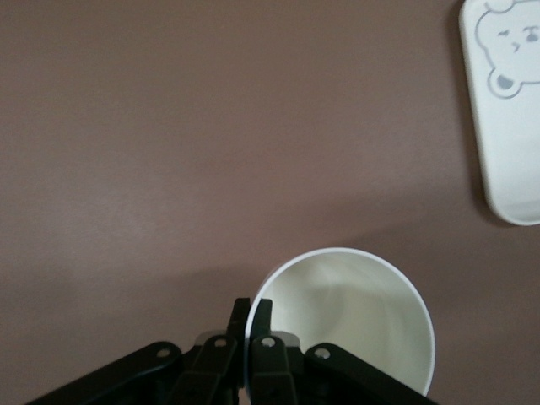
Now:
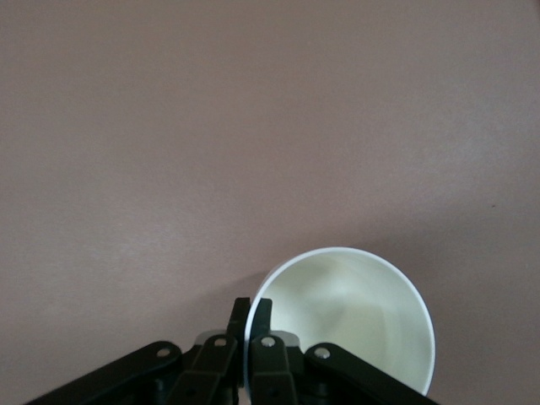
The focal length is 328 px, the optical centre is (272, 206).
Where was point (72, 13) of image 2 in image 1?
[34, 55]
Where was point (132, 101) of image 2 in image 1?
[86, 144]
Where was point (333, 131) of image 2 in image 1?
[261, 186]
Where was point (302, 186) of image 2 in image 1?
[229, 231]
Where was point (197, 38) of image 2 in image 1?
[147, 89]
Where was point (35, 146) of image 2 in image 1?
out of view
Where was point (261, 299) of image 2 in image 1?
on the gripper
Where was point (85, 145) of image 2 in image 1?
[44, 180]
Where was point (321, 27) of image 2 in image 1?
[260, 88]
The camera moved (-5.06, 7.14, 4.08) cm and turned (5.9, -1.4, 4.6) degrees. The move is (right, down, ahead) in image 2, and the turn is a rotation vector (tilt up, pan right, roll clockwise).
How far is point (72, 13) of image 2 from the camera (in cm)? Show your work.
Same point in image 1: (34, 55)
Lens distortion: small
Corrected for the turn = (34, 55) rotated by (-5.9, 1.4, -4.6) degrees = (45, 114)
Shift in y = 114 - 13 = 101 px
Pixels from centre = 114 - 206 = -92 px
Depth = (focal length * move down - pixels from centre * move ahead) / shift = (328 * 7.14 - (-92) * 4.08) / 101 = (2341.92 - (-375.36)) / 101 = 2717.28 / 101 = 26.9 cm
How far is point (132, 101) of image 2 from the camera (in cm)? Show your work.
Same point in image 1: (86, 144)
Lens distortion: small
Corrected for the turn = (86, 144) rotated by (-5.9, 1.4, -4.6) degrees = (96, 193)
Shift in y = 193 - 101 = 92 px
Pixels from centre = 193 - 206 = -13 px
Depth = (focal length * move down - pixels from centre * move ahead) / shift = (328 * 7.14 - (-13) * 4.08) / 92 = (2341.92 - (-53.04)) / 92 = 2394.96 / 92 = 26.0 cm
